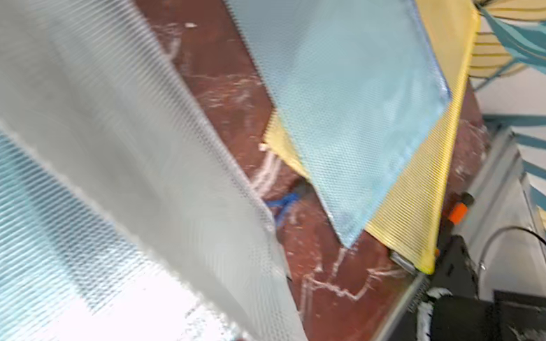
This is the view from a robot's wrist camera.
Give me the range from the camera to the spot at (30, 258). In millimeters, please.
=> In this image, the depth of the spot at (30, 258) is roughly 245 mm.
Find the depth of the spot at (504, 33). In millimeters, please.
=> The camera sees the spot at (504, 33) at a depth of 606 mm.
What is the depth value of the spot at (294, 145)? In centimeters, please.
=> Seen from the camera, the spot at (294, 145) lies at a depth of 37.4 cm.
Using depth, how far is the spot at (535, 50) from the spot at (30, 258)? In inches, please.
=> The distance from the spot at (535, 50) to the spot at (30, 258) is 24.0 in.
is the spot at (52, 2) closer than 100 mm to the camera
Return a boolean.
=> false
